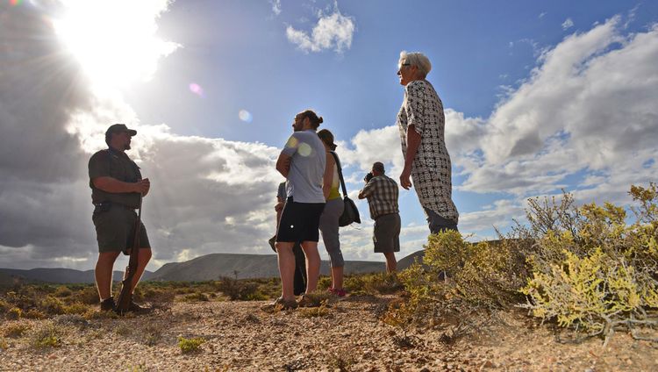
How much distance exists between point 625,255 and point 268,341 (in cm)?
251

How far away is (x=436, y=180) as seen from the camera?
12.9 feet

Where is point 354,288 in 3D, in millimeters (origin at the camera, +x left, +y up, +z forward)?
(-486, -1921, 7340)

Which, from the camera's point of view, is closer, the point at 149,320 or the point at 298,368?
the point at 298,368

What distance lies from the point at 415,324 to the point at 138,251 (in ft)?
13.1

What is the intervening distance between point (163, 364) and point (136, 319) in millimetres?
2291

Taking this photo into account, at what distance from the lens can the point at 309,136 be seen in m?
4.79

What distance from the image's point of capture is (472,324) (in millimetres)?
2451

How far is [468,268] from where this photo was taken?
9.49 feet

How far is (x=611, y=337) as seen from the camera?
1.93 m

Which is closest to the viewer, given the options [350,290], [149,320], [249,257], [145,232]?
[149,320]

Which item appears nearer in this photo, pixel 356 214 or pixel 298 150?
pixel 298 150

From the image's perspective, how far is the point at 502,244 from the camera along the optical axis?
3158mm

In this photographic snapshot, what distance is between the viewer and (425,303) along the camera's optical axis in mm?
3121

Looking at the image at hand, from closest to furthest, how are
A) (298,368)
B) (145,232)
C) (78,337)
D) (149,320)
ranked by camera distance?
(298,368) < (78,337) < (149,320) < (145,232)

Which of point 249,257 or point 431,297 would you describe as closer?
point 431,297

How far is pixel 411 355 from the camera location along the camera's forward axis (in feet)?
7.74

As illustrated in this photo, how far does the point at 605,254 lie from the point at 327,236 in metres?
3.96

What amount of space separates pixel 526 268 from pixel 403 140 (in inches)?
76.4

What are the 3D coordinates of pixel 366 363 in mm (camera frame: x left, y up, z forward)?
(-222, -1058, 2326)

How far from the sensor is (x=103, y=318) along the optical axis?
4746mm

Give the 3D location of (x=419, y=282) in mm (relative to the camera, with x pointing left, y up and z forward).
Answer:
(-752, -802, 3232)

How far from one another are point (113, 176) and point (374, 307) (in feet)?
12.7
